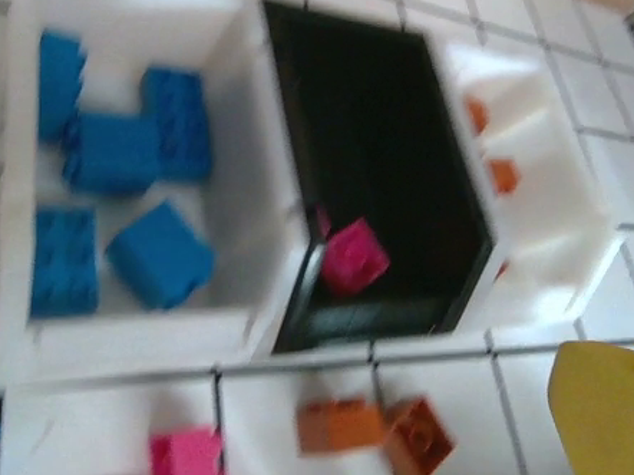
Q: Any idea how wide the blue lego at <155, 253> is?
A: About 39 millimetres, judging by the image.
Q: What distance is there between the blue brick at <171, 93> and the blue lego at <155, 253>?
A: roughly 97 millimetres
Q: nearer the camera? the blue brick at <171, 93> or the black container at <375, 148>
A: The blue brick is closer.
